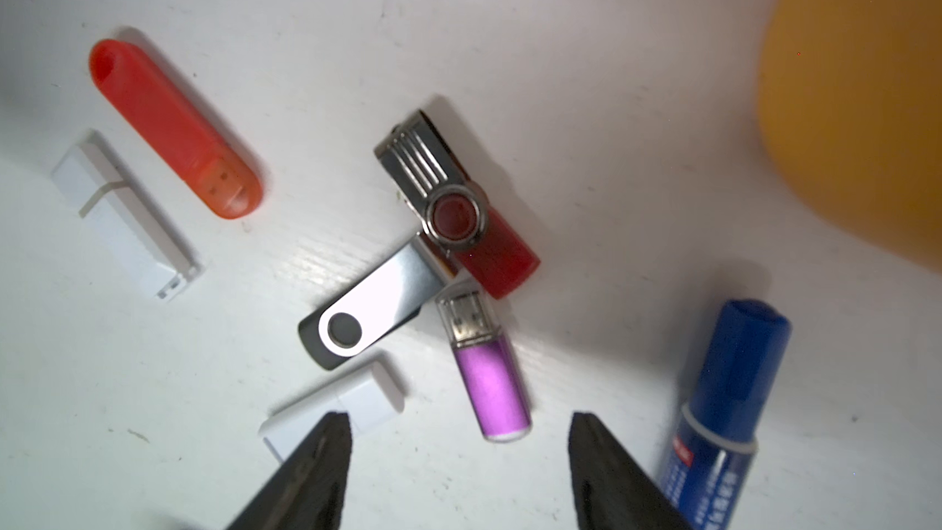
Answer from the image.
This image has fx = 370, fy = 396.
Across and up/down, how far is the blue marker from where the TCP is pointing? Round it.
7cm to the right; 1cm down.
Which way to the red usb flash drive seen at x=130, y=79 from the tool tip, left or right?
Left.
Distance of the red usb flash drive seen at x=130, y=79 from the lens? Round it.
Approx. 12cm.
From where this photo was taken, how far away is the blue marker? Round it.
Approx. 10cm.
